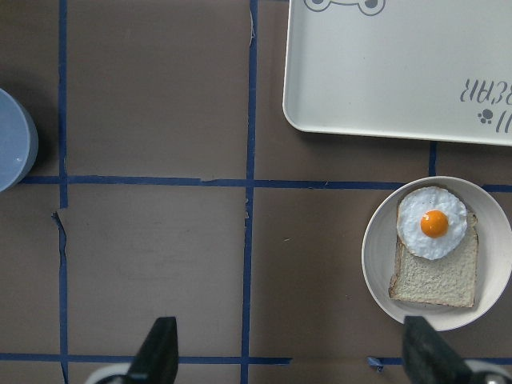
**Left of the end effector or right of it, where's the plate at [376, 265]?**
right

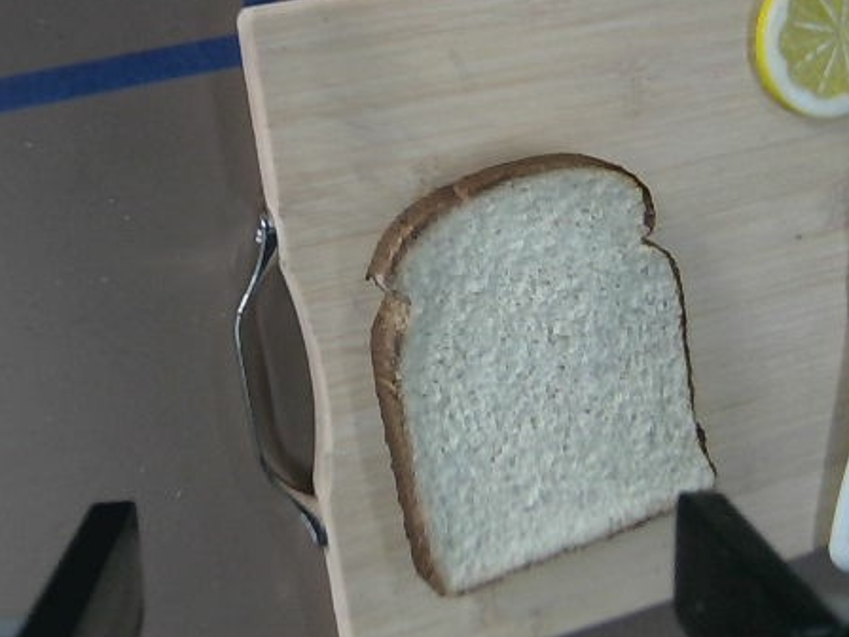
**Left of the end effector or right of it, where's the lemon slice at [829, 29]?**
right

